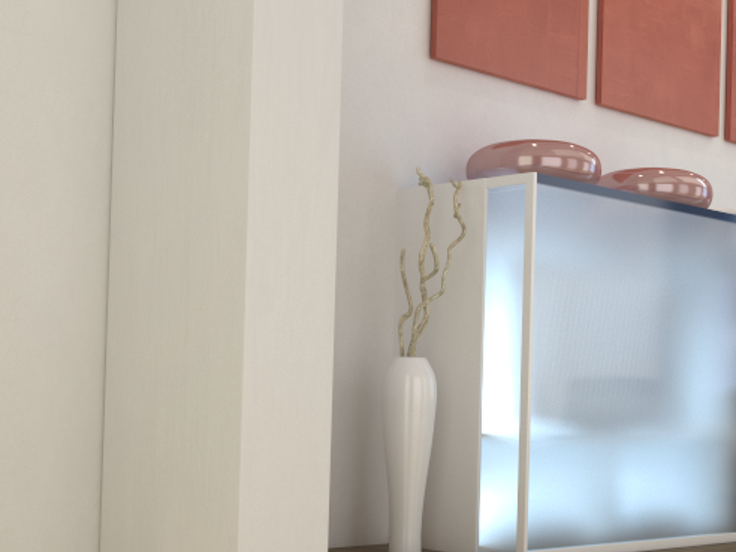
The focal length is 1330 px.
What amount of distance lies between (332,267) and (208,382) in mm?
521

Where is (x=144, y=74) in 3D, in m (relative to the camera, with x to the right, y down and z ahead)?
(-0.71, -0.64, 4.26)

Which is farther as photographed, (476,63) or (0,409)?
(476,63)

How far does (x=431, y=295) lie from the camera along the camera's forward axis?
5103 millimetres

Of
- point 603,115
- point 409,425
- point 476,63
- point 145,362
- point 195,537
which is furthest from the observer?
point 603,115

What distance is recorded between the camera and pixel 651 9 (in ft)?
21.3

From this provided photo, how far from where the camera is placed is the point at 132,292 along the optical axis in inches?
166

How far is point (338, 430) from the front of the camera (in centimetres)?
500

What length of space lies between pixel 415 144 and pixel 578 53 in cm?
114

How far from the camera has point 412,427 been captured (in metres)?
4.74

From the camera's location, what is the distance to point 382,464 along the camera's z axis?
5158 mm

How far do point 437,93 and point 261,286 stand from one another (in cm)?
189

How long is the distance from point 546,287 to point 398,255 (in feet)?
2.24

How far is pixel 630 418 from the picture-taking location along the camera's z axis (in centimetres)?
516

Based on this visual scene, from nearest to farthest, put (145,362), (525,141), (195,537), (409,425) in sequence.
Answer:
(195,537), (145,362), (409,425), (525,141)

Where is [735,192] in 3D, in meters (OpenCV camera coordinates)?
(1.91, -0.43, 7.05)

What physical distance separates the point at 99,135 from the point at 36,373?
81 cm

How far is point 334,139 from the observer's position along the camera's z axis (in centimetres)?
408

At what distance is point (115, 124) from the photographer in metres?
4.36

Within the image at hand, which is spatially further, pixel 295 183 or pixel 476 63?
pixel 476 63

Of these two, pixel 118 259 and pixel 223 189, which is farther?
pixel 118 259

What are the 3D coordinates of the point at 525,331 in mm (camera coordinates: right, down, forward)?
(562, 199, 4760)

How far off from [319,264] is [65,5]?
1.20 meters
